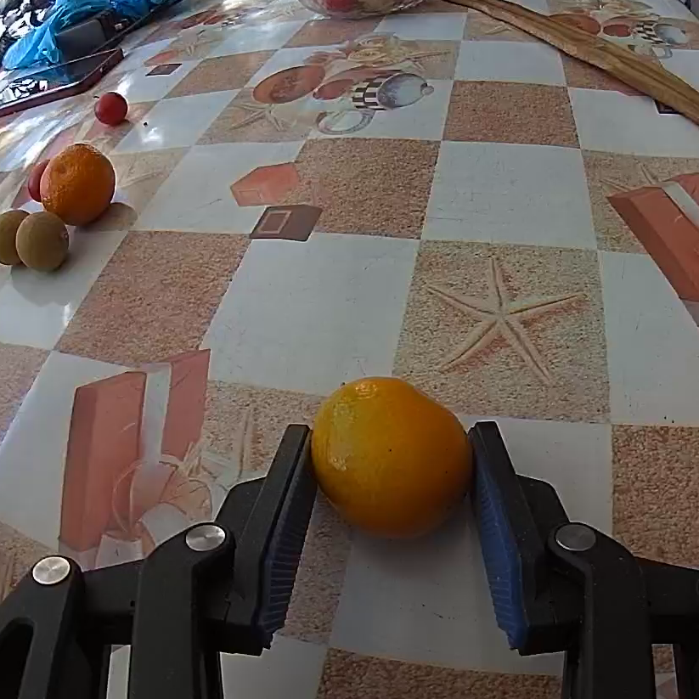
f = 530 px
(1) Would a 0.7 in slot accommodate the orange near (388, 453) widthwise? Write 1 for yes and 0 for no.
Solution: 0
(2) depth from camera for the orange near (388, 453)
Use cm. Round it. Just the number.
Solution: 10
